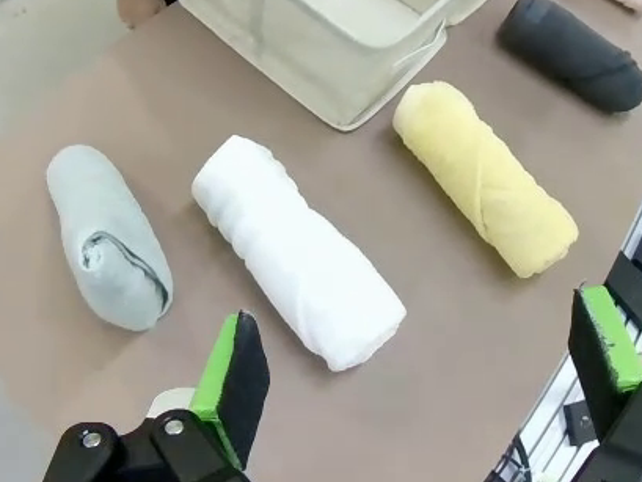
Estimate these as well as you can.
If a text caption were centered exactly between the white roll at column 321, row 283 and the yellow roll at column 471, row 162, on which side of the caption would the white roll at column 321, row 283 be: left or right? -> Left
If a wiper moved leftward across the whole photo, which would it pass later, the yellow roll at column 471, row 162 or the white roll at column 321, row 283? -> The white roll
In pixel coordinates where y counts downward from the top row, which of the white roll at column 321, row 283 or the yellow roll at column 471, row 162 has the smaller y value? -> The yellow roll
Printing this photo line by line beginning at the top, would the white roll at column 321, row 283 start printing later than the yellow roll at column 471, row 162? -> Yes
